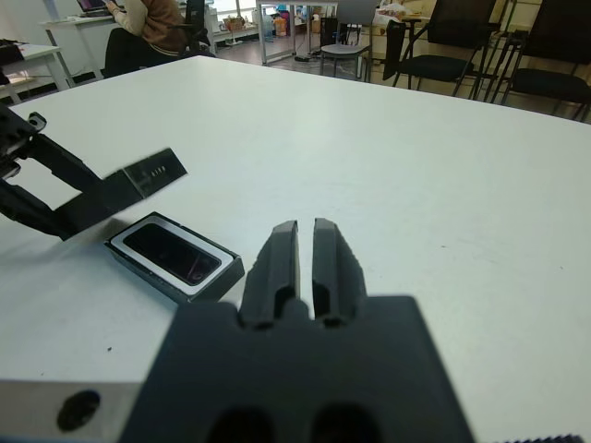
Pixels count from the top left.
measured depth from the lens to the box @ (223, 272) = 19.7 centimetres
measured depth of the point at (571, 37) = 151.0 centimetres
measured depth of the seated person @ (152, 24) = 184.9 centimetres
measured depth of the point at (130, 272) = 22.4 centimetres
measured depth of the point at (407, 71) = 184.8 centimetres
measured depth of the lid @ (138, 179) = 21.4 centimetres
